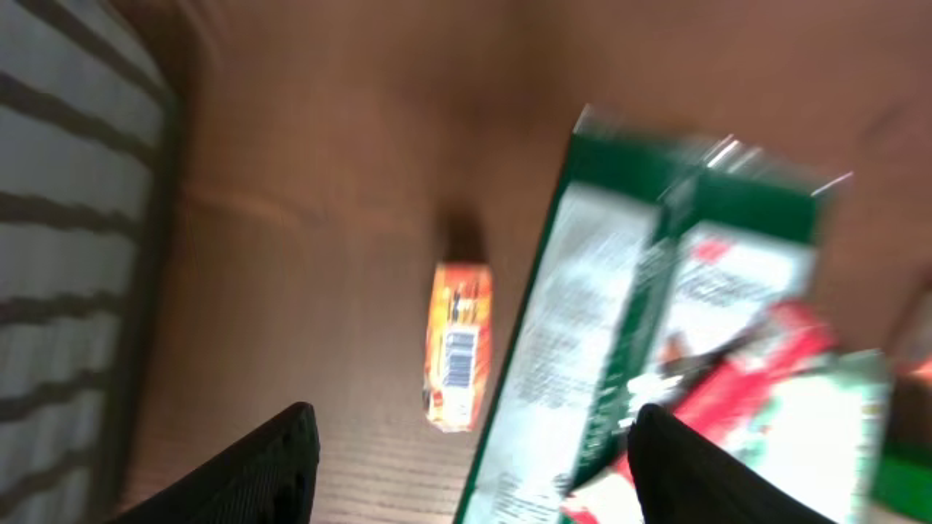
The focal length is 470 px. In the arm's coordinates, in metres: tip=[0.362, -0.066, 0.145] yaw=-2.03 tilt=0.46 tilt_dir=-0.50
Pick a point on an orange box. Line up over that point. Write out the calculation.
Orange box: pixel (457, 361)
Spot straight below the gripper: (460, 339)
Error right in the image: about -0.002 m
Error up in the image: about -0.010 m
Image right, in the arm's axes = (cos(yaw), sin(yaw)) = (cos(-2.03), sin(-2.03)) = (-0.443, -0.896)
Image up, in the arm's axes = (-sin(yaw), cos(yaw)) = (0.896, -0.443)
Move = error right * image right + error up * image up = -0.002 * (-0.443, -0.896) + (-0.010) * (0.896, -0.443) = (-0.008, 0.006) m
Goal = tip + move = (0.362, -0.066) + (-0.008, 0.006) = (0.354, -0.060) m
Length of the move = sqrt((-0.008)^2 + 0.006^2) = 0.010 m
Lined up to begin with (within 0.02 m)? 0.010 < 0.02, so yes
